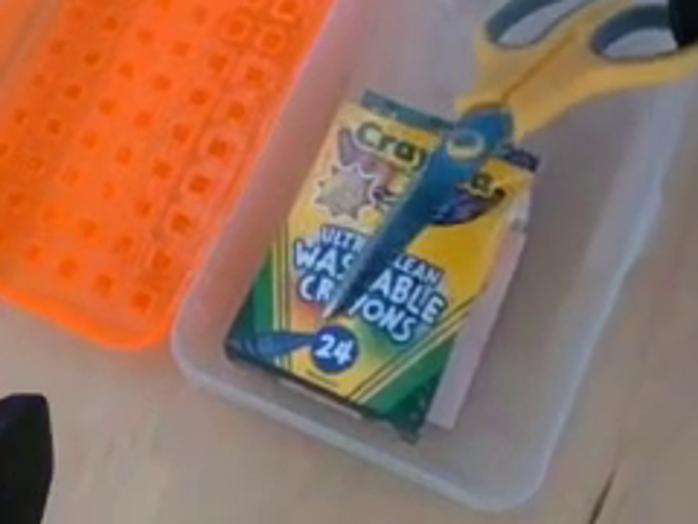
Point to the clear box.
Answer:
[583, 356]

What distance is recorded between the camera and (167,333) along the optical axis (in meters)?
0.344

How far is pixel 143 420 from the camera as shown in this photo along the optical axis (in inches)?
13.72

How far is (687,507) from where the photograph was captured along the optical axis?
326 millimetres

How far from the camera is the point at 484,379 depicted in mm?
342

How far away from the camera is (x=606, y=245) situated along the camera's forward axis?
1.165 ft

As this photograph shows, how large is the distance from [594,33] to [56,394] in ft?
0.777

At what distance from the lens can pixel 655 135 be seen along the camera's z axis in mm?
367

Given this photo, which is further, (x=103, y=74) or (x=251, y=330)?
(x=103, y=74)

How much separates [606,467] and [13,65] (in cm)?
28.5

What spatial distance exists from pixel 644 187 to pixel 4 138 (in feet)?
0.840

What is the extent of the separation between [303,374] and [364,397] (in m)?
0.021

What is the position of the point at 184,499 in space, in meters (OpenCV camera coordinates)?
(-0.060, 0.087, 0.339)

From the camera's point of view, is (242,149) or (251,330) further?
(242,149)

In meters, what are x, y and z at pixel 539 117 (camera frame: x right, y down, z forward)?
(0.065, -0.050, 0.331)

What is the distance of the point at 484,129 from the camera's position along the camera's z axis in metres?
0.332

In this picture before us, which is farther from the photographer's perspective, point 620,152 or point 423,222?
point 620,152

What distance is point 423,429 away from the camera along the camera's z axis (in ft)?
1.105

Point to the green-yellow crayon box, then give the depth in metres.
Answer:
(379,269), 0.316 metres

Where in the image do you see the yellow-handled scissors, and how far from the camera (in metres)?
[568, 45], 0.332 metres
